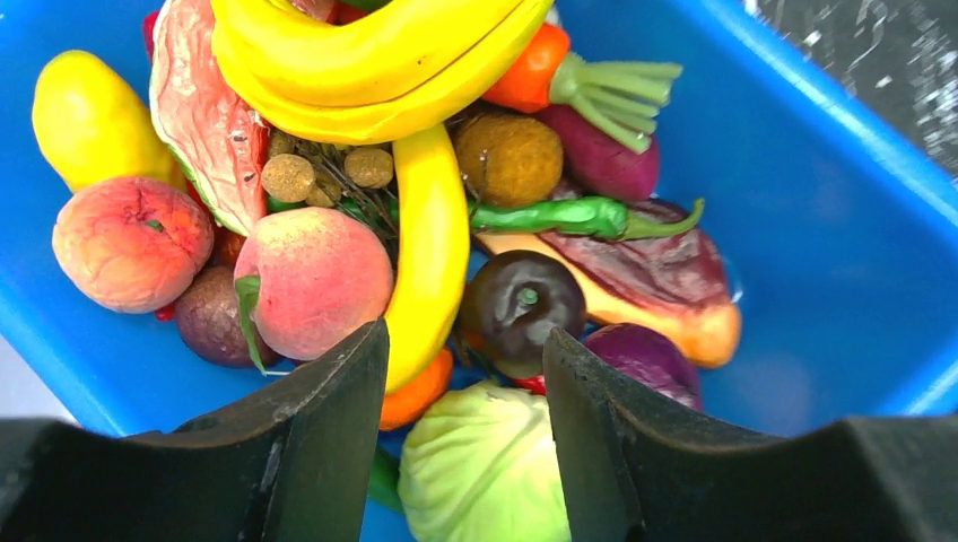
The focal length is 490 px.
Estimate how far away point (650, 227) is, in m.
0.262
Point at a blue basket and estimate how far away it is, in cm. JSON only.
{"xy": [829, 223], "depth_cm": 20.8}
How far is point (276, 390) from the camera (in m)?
0.094
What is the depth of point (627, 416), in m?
0.078
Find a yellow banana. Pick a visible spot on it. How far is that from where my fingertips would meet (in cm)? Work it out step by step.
Where the fingertips would meet: pixel (463, 337), depth ≈ 14.9 cm
Yellow banana: pixel (434, 247), depth ≈ 22.5 cm
Ahead = object depth − fingertip depth = 22.5 − 14.9 = 7.6 cm
Right of the fingertips ≈ -1.4 cm
Down from the fingertips ≈ -3.1 cm
Straight-line distance = √(ahead² + right² + down²) = √(7.6² + (-1.4)² + (-3.1)²) = 8.3 cm
